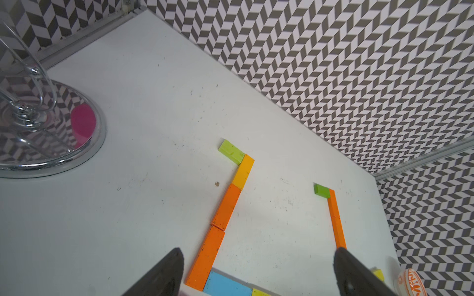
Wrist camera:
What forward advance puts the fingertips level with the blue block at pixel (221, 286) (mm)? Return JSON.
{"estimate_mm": 94}

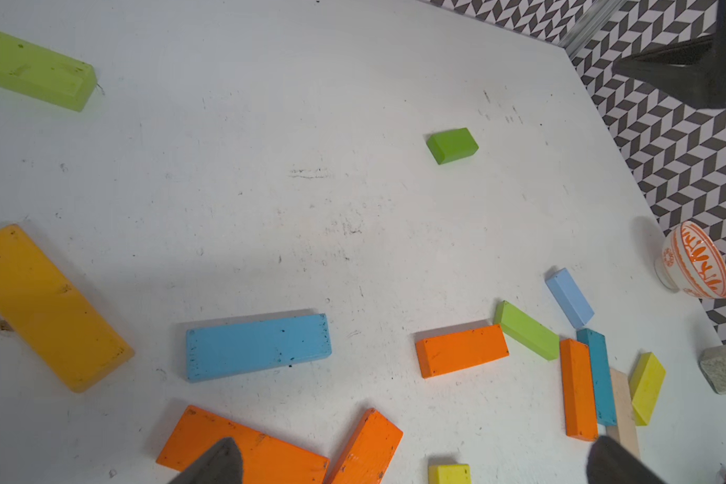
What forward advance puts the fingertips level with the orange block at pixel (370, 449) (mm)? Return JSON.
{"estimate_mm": 92}

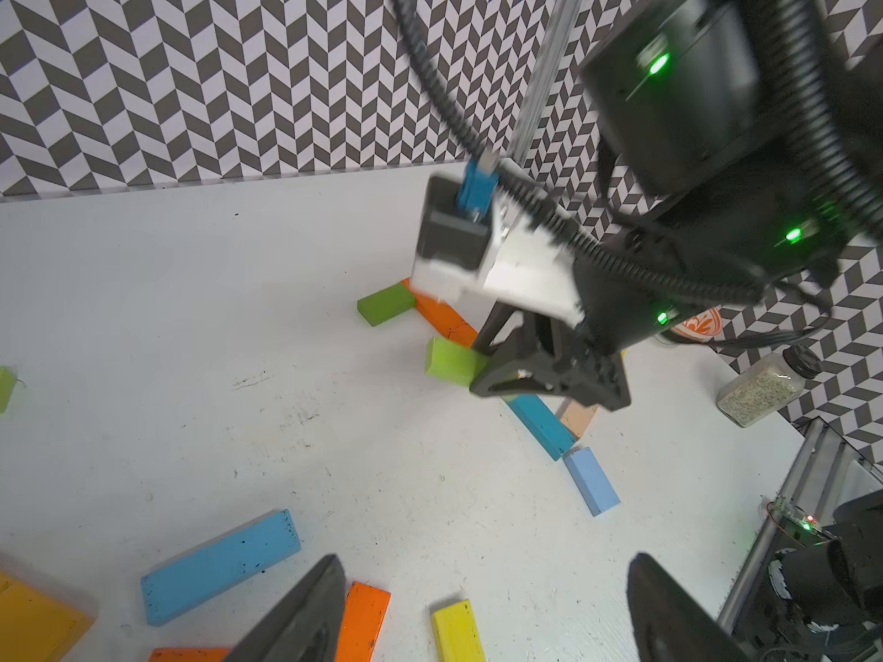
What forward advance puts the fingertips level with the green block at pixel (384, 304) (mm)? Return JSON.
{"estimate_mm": 341}

